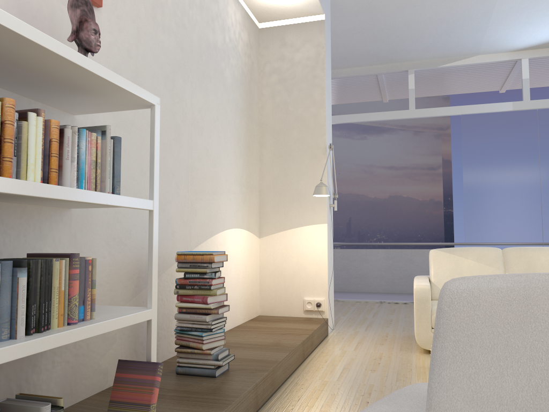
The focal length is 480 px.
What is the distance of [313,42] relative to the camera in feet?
16.0

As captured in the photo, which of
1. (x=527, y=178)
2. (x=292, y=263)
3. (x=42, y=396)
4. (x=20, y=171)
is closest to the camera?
(x=20, y=171)

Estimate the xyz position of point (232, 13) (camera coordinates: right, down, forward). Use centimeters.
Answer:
(-38, -174, 431)

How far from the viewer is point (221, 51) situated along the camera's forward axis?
403 centimetres

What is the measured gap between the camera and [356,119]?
7.30 m

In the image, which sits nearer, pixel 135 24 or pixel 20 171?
pixel 20 171

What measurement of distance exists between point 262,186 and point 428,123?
1056 cm

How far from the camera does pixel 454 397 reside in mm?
831

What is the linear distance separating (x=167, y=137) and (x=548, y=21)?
5.17m

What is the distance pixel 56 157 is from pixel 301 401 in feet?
6.34

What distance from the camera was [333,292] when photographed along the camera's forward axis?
16.3 ft

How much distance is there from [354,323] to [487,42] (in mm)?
4184

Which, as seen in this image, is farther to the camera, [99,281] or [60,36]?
[99,281]

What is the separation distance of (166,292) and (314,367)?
48.4 inches

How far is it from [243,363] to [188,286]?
63 centimetres

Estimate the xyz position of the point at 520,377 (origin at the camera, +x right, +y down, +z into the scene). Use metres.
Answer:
(0.41, 0.28, 0.78)

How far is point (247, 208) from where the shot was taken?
4595 millimetres

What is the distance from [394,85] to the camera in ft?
26.0

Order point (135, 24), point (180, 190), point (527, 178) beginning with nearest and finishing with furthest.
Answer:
point (135, 24)
point (180, 190)
point (527, 178)

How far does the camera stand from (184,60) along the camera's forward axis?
133 inches

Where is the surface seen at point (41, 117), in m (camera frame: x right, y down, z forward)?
(-0.75, -0.29, 1.53)

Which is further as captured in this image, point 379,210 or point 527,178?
point 379,210

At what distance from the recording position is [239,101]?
14.6 ft
